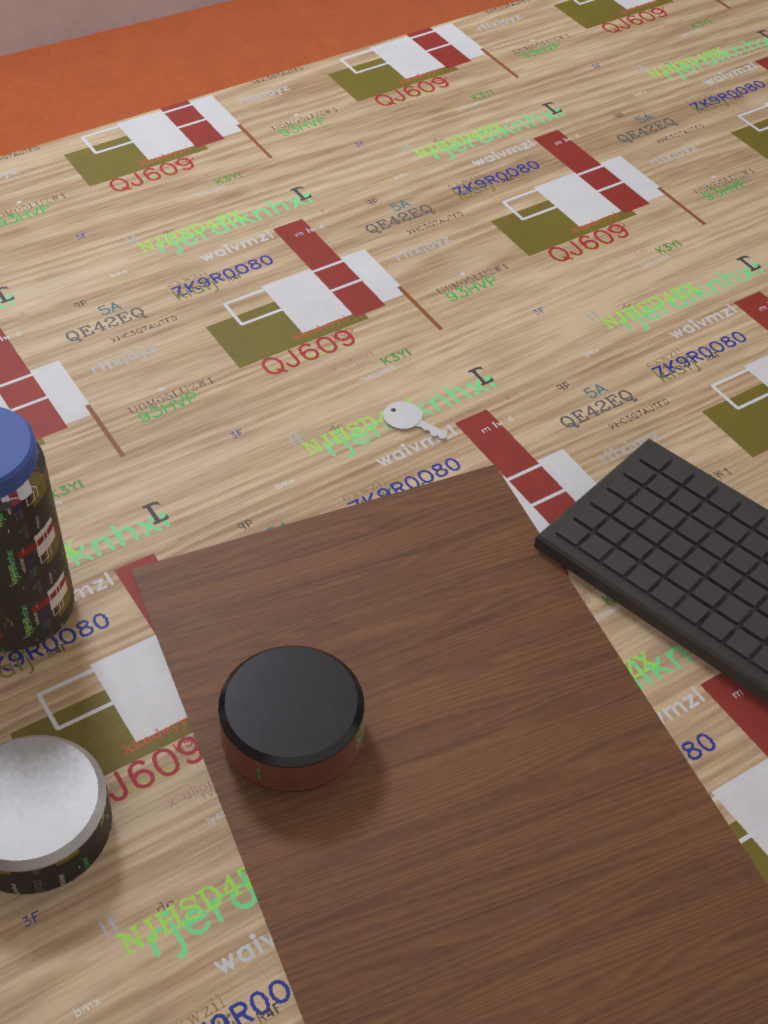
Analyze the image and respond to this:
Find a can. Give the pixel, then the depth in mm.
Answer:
(291, 718), 800 mm

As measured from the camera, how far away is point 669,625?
0.882 m

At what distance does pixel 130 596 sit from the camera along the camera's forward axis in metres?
0.903

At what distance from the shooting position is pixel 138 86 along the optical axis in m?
2.878

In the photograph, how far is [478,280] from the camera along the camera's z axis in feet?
3.714

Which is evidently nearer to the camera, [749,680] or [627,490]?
[749,680]

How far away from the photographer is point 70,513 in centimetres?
95.0

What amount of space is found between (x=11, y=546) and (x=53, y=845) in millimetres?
171

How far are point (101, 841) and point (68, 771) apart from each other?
43 millimetres

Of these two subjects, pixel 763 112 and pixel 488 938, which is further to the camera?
pixel 763 112

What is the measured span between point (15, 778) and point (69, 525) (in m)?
0.221

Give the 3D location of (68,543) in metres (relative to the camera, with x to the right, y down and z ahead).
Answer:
(-0.211, 0.021, 0.932)

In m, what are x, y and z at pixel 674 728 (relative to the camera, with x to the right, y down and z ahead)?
(0.176, 0.131, 0.846)

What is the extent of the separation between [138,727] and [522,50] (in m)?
0.845

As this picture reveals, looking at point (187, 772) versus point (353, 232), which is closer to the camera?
point (187, 772)

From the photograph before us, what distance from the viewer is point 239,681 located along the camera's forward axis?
2.680 feet

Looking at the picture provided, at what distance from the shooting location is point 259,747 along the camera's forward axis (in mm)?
787

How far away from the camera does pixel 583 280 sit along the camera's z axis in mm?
1136
